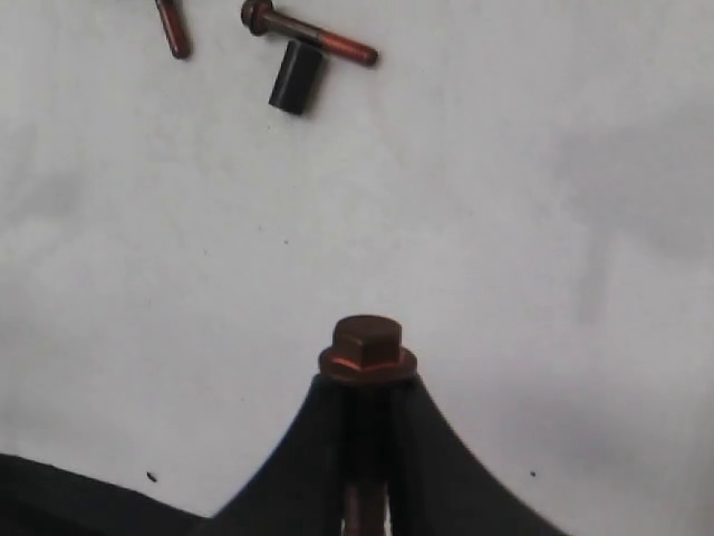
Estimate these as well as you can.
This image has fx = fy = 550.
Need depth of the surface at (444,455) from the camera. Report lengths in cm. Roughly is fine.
8
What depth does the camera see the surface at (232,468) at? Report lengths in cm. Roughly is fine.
30
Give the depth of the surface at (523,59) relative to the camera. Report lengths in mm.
247
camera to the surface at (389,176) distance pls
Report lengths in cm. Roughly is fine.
27
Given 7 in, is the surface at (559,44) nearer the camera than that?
no
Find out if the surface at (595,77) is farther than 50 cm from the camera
no
